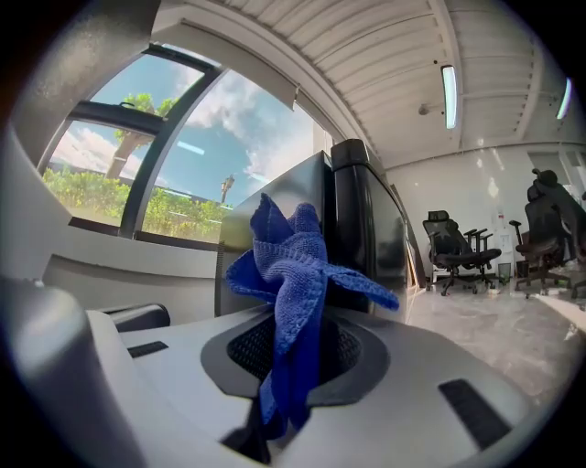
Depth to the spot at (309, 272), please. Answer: 7.8 centimetres, roughly.
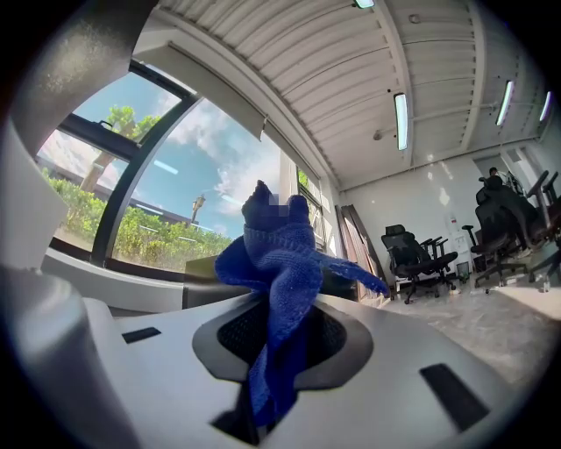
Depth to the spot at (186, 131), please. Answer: 81.4 centimetres, roughly.
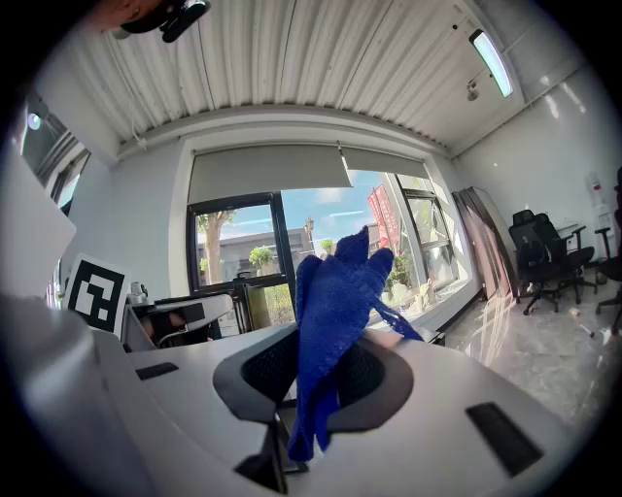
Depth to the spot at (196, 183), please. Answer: 115.9 centimetres, roughly.
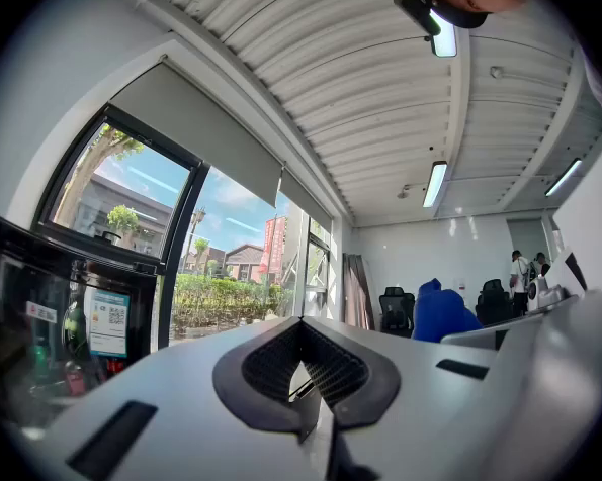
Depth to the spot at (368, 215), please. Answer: 370.3 centimetres, roughly.
